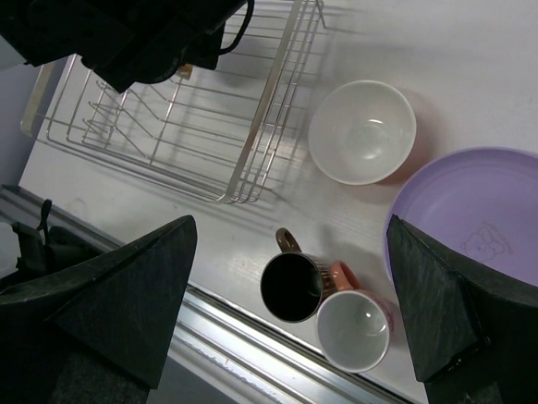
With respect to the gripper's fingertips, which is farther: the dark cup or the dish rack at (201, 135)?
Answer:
dish rack
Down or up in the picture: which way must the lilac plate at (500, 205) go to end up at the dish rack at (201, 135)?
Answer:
up
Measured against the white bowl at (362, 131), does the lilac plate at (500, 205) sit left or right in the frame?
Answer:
right
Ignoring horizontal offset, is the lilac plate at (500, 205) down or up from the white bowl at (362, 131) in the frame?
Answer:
down
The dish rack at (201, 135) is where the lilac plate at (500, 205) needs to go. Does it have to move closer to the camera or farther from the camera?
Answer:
farther
